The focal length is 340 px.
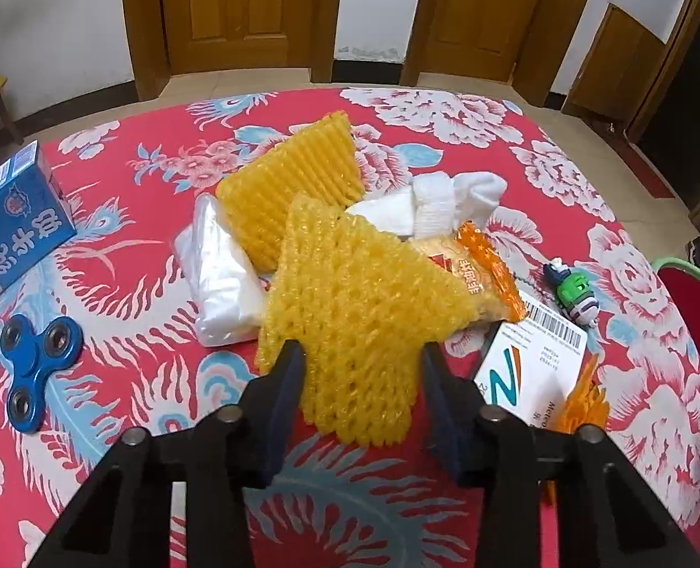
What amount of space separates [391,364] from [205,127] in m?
0.239

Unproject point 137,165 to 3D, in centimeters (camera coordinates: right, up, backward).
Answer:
(-16.5, 8.8, -20.9)

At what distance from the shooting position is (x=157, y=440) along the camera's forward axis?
0.071 m

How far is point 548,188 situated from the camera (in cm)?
24.0

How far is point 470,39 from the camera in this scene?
1.497m

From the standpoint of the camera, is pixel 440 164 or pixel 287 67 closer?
pixel 440 164

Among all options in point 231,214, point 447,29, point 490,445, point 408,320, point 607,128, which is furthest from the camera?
point 607,128

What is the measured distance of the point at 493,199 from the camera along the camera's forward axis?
15.2 cm

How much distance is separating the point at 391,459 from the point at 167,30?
1.996 metres

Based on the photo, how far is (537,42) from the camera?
1.422 m

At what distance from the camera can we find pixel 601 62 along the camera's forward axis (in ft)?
4.304

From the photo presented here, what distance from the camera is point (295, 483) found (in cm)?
11.7

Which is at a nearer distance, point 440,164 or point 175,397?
point 175,397

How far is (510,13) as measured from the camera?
1345 millimetres

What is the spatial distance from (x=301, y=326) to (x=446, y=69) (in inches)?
82.55

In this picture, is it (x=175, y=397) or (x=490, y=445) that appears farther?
(x=175, y=397)

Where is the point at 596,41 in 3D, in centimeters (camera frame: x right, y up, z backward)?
(146.8, 143.5, -119.1)

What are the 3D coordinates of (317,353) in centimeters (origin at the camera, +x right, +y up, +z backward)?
(-1.2, -2.5, -11.9)

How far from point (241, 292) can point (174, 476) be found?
0.265 ft

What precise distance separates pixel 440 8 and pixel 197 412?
1.994 metres

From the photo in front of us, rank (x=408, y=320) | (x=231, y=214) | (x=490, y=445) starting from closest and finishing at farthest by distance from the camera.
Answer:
(x=490, y=445), (x=408, y=320), (x=231, y=214)

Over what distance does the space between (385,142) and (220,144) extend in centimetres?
12.8

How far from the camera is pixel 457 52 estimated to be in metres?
1.568
